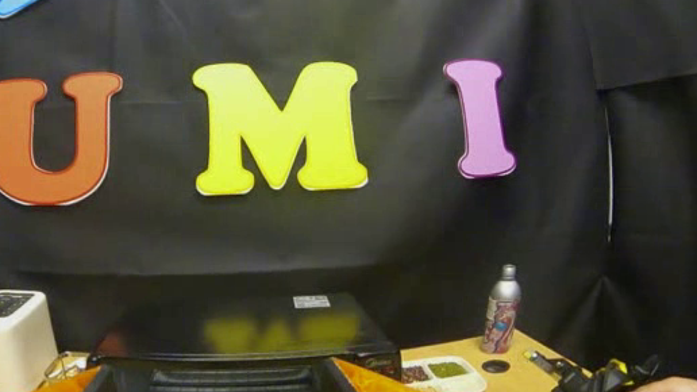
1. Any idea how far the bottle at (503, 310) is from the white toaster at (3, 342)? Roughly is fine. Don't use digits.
eighty centimetres
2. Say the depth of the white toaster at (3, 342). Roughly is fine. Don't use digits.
forty-two centimetres
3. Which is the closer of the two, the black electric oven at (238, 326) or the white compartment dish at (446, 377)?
the black electric oven
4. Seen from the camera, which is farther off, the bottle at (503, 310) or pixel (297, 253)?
pixel (297, 253)
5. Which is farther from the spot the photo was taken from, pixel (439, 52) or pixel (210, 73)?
pixel (439, 52)
